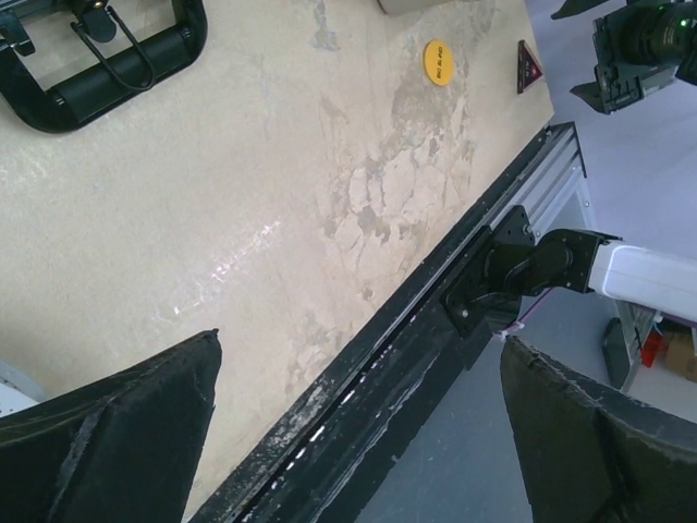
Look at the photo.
Depth order question: does point (566, 319) come after point (482, 379) going away from the camera? Yes or no? -> yes
Is the gap between the camera and point (622, 75) smaller than 700 millimeters? Yes or no? -> yes
hey which is further back, point (377, 482) or point (644, 320) -> point (644, 320)
Distance of point (620, 385) from the lens? (Unit: mm) -> 888 millimeters
Please report the distance between the lens and point (660, 68). (Unit: mm) -> 504 millimeters
